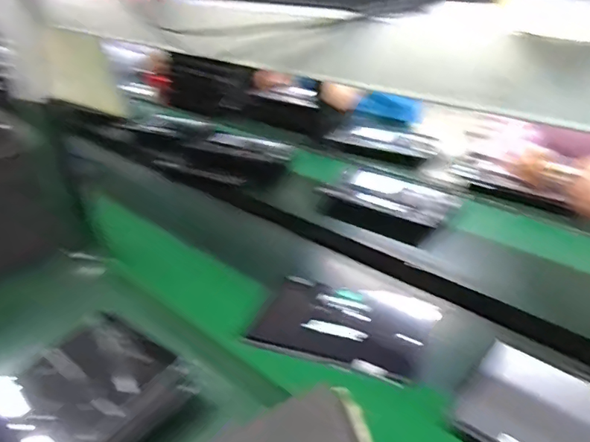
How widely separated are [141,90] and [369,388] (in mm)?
1762

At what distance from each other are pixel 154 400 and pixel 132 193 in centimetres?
76.6

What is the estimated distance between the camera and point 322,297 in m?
0.789

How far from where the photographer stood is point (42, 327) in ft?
3.477

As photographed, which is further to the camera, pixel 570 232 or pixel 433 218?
pixel 433 218

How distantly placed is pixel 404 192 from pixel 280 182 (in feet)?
1.106

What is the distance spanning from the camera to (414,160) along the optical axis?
51.09 inches

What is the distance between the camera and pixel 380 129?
1368 millimetres

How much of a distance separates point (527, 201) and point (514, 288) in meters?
0.208

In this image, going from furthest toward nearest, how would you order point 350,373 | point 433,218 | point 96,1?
point 433,218
point 96,1
point 350,373

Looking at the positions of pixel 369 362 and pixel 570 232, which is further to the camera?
pixel 570 232

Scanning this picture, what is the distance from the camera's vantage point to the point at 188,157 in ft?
4.273

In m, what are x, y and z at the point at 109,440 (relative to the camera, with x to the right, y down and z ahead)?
(-0.197, 0.234, 0.524)

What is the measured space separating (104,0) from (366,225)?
62.3 centimetres

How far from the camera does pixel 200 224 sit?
50.64 inches

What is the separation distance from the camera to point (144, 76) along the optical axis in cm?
198.1

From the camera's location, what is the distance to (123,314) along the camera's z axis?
71.3cm

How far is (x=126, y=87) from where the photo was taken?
2022 mm

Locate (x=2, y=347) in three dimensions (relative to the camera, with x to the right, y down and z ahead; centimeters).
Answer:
(-61.9, 26.9, 104.2)

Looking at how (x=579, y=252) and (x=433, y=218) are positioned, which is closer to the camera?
(x=579, y=252)

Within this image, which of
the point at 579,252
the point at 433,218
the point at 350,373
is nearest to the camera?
the point at 350,373

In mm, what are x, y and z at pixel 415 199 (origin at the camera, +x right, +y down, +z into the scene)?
(254, -45, 1040)

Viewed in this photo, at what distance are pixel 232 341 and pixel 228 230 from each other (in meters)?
0.621
